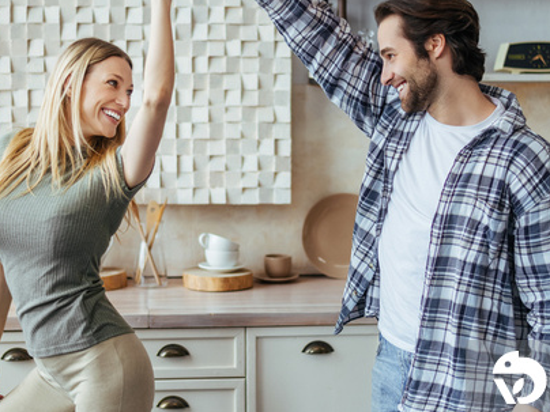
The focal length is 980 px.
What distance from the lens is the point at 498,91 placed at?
2108 mm

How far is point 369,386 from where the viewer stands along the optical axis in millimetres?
2961

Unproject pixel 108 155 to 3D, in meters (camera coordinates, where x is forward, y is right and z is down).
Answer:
(2.04, -0.35, -0.11)

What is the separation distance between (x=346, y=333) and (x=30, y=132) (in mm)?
1166

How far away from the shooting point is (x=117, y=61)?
214 centimetres

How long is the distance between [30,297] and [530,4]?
214 centimetres

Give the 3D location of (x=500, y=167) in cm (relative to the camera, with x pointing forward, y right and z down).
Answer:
(193, 44, -8)

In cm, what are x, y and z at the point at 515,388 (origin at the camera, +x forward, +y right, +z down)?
(194, 47, 36)

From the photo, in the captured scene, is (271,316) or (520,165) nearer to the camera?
(520,165)

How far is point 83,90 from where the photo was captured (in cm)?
212

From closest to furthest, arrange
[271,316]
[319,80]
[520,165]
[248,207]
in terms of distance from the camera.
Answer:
[520,165] → [319,80] → [271,316] → [248,207]

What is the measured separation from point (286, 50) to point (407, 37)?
126 cm

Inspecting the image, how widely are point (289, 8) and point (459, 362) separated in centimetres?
90

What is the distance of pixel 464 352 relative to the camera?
1.94 meters

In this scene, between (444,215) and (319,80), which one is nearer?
(444,215)

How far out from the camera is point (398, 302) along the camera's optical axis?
6.86ft

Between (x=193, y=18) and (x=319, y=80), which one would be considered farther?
(x=193, y=18)

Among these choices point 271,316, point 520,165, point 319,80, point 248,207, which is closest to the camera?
point 520,165

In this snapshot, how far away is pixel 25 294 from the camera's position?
209 cm

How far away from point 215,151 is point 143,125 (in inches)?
53.9

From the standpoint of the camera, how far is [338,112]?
3.41 meters

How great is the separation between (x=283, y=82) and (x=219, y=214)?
51cm

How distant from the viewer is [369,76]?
229cm
